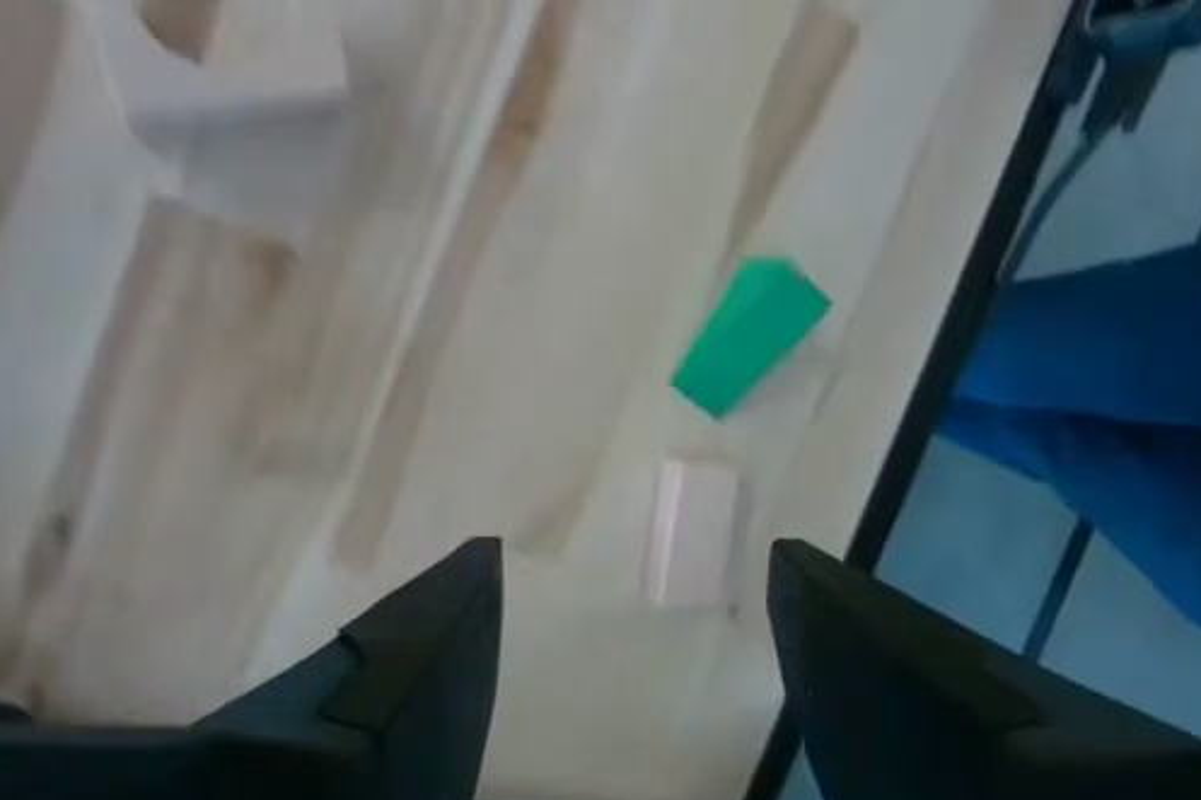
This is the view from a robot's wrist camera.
Input: With the gripper opened to 2 centimeters, will the green block seen at <750, 337> fit between the fingers?
Output: No.
Input: How far from the camera would you say the green block seen at <750, 337> is?
Output: 31.6 centimeters.
Input: Taking depth into account, what's the distance between the wood block seen at <694, 525> and the green block seen at <750, 337>?
Output: 8.6 centimeters.
Input: real length of the green block seen at <750, 337>?
Output: 6.7 centimeters.
Input: Camera distance of the wood block seen at <694, 525>?
Output: 34.5 centimeters.
